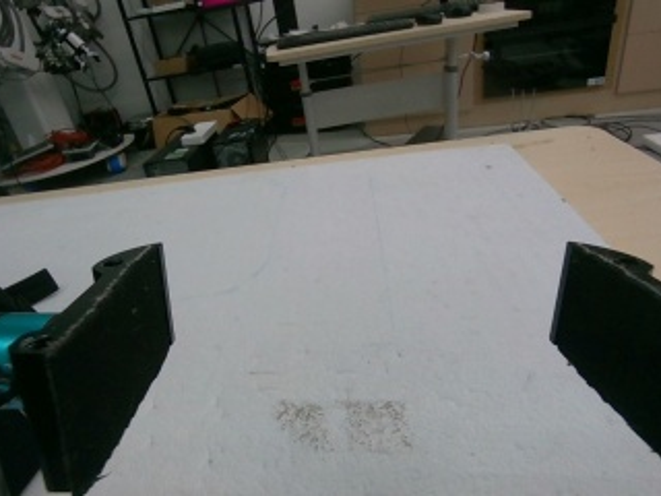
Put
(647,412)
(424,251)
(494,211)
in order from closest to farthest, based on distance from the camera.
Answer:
(647,412)
(424,251)
(494,211)

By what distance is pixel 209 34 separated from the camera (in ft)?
10.42

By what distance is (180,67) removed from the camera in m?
3.02

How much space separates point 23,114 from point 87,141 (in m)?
0.39

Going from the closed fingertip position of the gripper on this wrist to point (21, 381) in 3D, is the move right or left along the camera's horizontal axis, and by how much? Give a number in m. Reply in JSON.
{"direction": "left", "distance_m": 0.046}

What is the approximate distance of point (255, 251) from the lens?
0.977 ft

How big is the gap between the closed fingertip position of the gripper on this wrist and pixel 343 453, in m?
0.08

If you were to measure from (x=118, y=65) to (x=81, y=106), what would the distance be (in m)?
0.42

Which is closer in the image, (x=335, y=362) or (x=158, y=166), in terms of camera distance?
(x=335, y=362)

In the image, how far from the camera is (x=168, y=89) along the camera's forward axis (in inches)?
130.51

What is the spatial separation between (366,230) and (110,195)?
28.1 cm

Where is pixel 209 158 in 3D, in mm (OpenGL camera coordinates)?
(-474, 353, -1744)

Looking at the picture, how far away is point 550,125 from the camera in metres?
2.46

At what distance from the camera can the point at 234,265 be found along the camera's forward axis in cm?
28.5

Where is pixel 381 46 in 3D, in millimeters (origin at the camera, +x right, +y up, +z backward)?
(156, 626, -1398)

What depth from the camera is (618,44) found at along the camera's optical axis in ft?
7.52

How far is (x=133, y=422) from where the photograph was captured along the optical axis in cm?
18.3

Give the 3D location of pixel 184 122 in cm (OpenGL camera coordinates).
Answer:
(-83.5, 71.7, -254.0)

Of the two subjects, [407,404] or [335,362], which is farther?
[335,362]

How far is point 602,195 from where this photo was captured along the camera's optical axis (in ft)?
1.09

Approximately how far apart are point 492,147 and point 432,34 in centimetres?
116.0

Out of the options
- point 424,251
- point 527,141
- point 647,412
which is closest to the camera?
point 647,412

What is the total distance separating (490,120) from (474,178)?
242.1 cm

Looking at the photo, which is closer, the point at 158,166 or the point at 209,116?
the point at 158,166

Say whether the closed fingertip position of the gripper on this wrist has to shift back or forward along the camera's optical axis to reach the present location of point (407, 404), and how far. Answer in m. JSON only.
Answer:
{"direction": "forward", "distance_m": 0.063}

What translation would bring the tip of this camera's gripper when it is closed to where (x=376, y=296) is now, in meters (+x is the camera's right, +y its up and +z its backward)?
(0.020, -0.019, -0.125)

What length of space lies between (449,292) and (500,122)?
8.465 ft
